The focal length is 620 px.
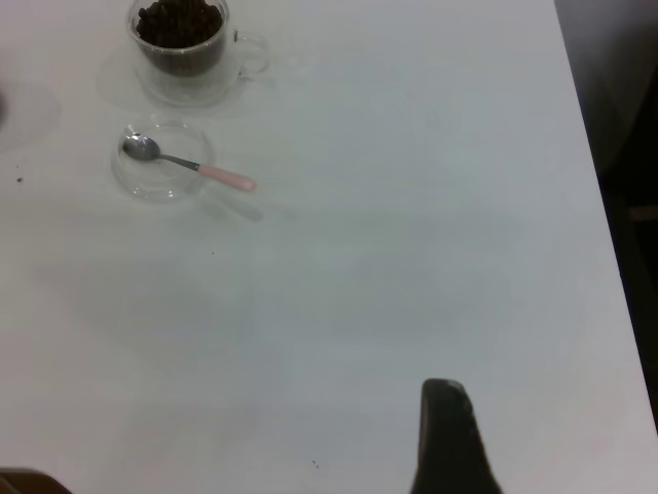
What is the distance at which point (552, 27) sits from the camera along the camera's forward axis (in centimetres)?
65.5

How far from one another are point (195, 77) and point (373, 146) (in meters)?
0.177

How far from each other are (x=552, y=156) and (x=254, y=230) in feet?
0.918

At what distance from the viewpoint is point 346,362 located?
0.476 metres

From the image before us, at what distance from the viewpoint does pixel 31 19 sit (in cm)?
63.5

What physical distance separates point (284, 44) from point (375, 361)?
1.112ft

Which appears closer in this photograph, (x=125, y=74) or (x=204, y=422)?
(x=204, y=422)

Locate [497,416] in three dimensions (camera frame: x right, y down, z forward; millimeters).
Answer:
(127, 120, 461)

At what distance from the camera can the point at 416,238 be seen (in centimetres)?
53.0

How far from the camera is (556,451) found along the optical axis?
0.451 m

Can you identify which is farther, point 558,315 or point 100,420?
point 558,315

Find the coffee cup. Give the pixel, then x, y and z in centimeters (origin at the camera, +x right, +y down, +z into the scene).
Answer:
(186,53), at (-11.7, -17.1, 53.9)

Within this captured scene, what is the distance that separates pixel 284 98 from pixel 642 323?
1.743 feet

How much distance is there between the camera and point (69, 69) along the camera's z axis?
60.4cm

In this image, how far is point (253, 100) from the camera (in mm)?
595

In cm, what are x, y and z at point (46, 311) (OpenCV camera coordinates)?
(-21.4, 4.5, 48.7)

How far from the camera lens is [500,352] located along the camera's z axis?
48.5cm

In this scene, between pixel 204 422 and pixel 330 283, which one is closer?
pixel 204 422
